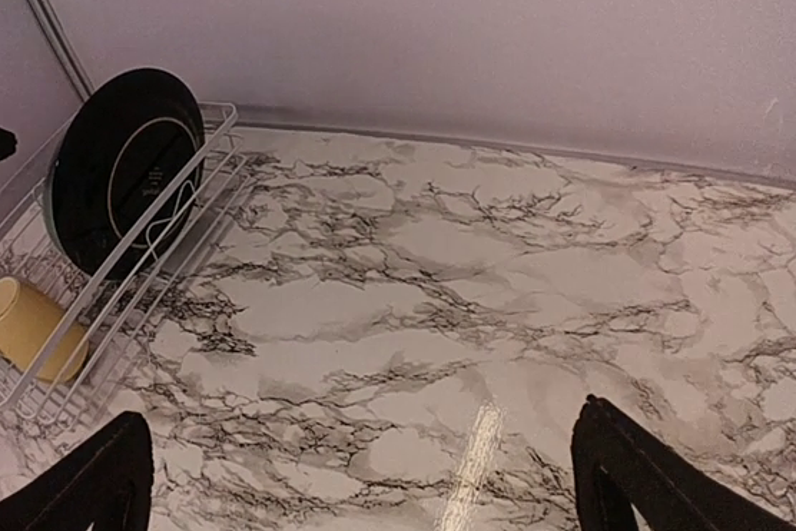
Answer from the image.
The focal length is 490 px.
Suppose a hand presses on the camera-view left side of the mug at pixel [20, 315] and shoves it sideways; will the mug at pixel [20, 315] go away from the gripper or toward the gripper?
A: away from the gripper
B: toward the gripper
B
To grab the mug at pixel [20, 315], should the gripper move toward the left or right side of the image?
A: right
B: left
B
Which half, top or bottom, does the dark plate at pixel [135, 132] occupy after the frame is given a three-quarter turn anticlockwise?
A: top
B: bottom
A
